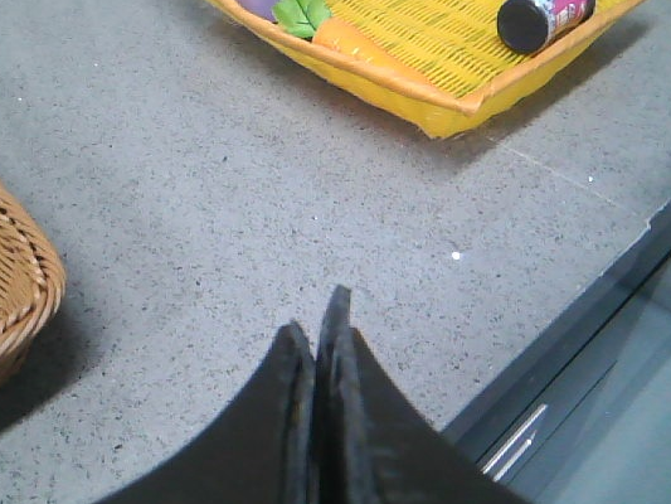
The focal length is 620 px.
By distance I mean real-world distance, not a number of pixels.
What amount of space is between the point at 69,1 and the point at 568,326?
0.573 m

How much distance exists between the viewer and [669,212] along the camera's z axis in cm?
40.8

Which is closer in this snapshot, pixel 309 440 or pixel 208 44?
pixel 309 440

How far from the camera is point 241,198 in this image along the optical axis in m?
0.416

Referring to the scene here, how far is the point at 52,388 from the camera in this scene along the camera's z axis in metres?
0.320

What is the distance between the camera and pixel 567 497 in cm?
111.8

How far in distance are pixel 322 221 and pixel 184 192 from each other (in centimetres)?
10.1

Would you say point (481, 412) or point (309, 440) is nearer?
point (309, 440)

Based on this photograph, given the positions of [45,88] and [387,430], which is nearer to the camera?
[387,430]

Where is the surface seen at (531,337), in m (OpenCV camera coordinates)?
(0.104, 0.045, 0.334)

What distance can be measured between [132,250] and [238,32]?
0.919 ft

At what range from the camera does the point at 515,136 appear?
1.480 feet

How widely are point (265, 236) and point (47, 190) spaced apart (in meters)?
0.163

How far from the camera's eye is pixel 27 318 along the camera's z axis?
0.270 m

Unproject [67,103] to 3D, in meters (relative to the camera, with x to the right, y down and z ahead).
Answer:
(-0.220, -0.121, 0.501)

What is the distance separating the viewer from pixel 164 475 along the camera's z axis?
0.068m

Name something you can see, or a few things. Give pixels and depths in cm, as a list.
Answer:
- small dark can (544, 8): 47.8 cm
- yellow basket (450, 96): 37.0 cm
- table (237, 197): 41.7 cm

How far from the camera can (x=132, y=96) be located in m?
0.506
